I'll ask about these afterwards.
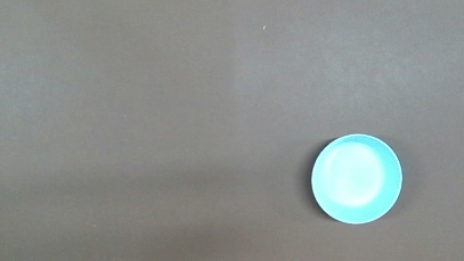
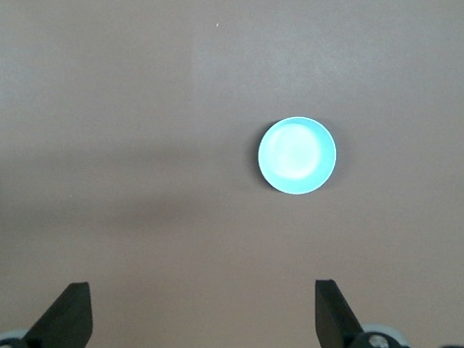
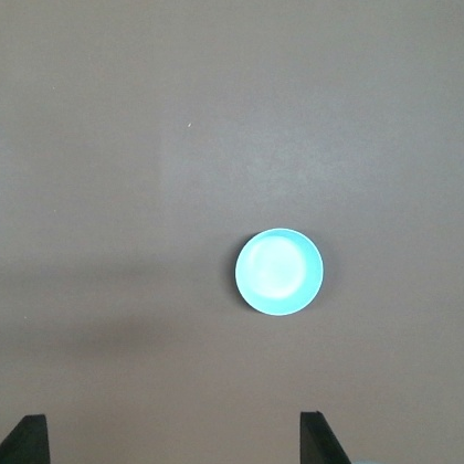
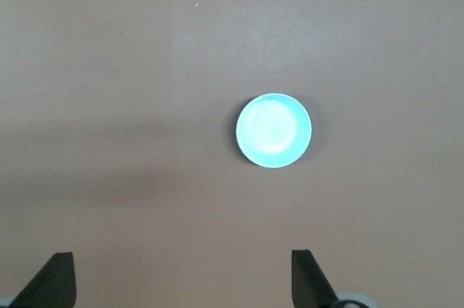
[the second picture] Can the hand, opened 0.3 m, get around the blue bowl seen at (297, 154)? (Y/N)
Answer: Y
